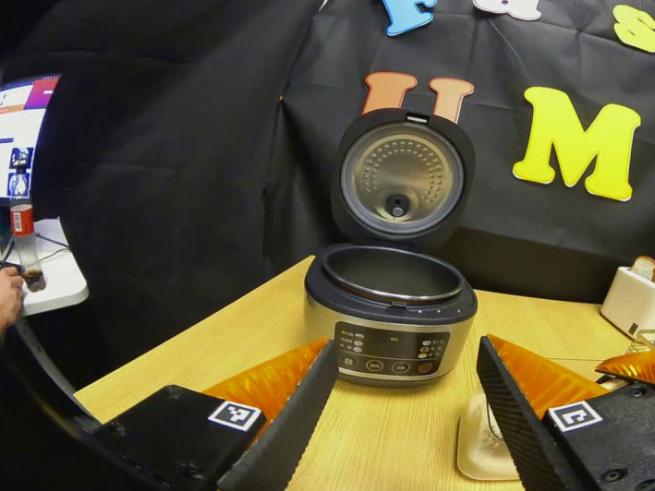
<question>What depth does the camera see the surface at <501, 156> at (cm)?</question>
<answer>Around 57.9cm</answer>
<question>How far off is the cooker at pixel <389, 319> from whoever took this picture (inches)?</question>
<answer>Around 10.0in</answer>
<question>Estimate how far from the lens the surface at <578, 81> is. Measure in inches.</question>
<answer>Around 16.1in</answer>
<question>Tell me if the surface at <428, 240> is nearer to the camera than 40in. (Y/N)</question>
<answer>Y</answer>
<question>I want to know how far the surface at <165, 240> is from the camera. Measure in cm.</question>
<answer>Around 74.6cm</answer>
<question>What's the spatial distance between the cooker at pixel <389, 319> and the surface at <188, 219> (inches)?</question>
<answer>Around 27.8in</answer>
